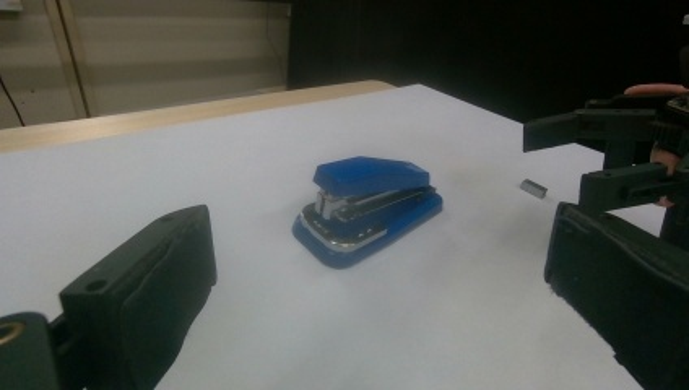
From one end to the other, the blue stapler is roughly 10.9 cm.
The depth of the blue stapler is 26.5 cm.
